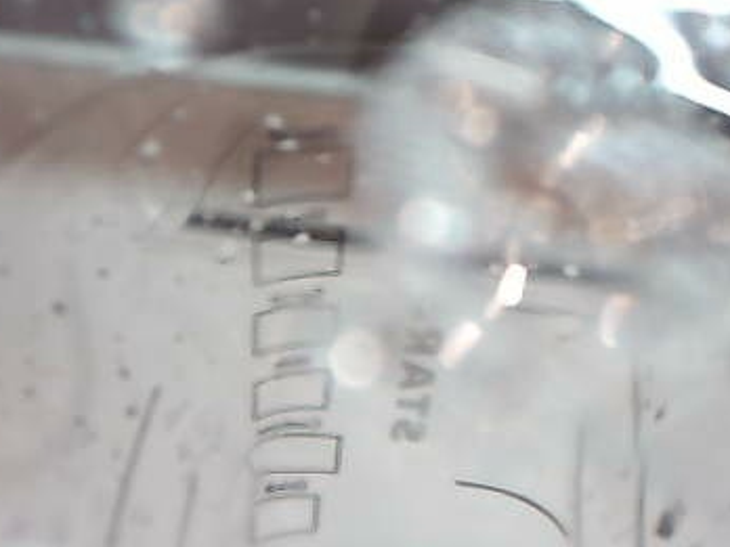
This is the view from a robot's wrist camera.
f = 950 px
Q: Straight-line distance, the cup at (473, 256) to point (5, 223)?
A: 161mm.
Q: Let me know the depth of the cup at (473, 256).
A: 350mm.
Q: Where along the depth axis is point (338, 535), counting from the camera?
A: 276mm.
